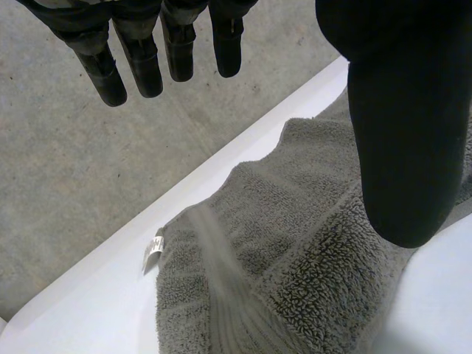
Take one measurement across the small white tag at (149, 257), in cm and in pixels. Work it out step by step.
True size: about 5.5 cm
Opposite edges: (142, 272), (161, 236)
Size in pixels = sqrt((161 - 142)^2 + (272 - 236)^2) = 41 px
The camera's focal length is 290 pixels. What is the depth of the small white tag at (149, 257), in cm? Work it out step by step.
Distance from the camera = focal length * true size / size in pixels = 290 * 5.5 / 41 = 38.9 cm
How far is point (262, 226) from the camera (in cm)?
30.1
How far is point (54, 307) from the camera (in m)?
0.495
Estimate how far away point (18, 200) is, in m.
0.592
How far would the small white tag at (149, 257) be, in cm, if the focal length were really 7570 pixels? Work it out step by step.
Distance from the camera = focal length * true size / size in pixels = 7570 * 5.5 / 41 = 1015.5 cm
